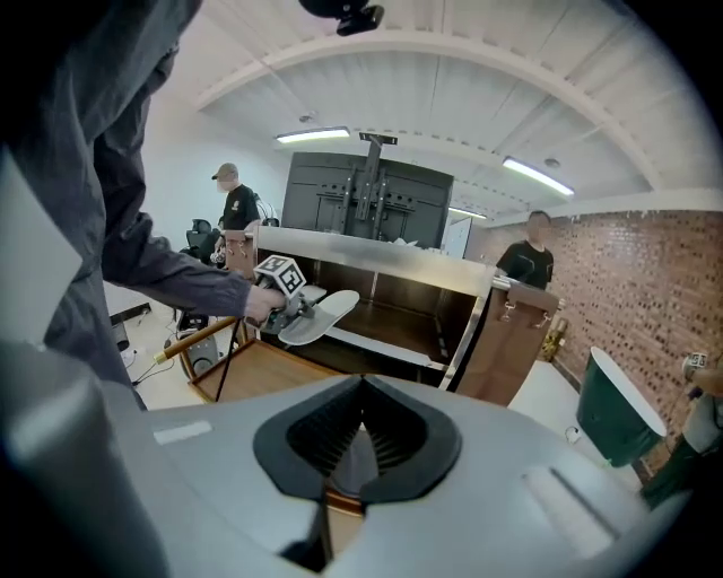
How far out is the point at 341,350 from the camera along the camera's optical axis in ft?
3.18

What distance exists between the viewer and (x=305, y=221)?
1.16 meters

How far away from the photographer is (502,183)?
8.820ft

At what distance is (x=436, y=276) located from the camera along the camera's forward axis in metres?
0.40

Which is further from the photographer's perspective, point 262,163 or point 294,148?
point 294,148

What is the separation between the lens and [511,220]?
3595 millimetres

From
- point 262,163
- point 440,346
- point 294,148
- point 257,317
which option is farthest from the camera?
point 294,148

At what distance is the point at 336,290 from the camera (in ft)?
3.28

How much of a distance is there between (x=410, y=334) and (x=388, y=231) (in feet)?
2.50

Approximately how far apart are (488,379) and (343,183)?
4.190 feet

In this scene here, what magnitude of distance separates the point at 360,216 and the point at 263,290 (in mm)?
884

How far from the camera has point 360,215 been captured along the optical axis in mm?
1038

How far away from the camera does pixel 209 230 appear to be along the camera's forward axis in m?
1.61

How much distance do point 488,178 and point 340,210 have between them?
372.6cm

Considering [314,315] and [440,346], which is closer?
[314,315]

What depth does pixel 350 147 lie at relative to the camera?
255.8cm

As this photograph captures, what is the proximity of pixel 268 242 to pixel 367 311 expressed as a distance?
1.642 ft

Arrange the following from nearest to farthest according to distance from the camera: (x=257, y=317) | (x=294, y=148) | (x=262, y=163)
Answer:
(x=257, y=317) → (x=262, y=163) → (x=294, y=148)

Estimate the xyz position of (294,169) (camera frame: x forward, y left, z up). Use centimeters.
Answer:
(103.2, 48.6, 86.4)

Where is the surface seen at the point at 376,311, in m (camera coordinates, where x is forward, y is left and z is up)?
(0.802, -0.069, -0.098)

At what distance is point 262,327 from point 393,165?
1.23m

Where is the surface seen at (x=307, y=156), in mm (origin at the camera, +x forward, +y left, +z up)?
(1006, 386, 954)

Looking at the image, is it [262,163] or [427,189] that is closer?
[427,189]
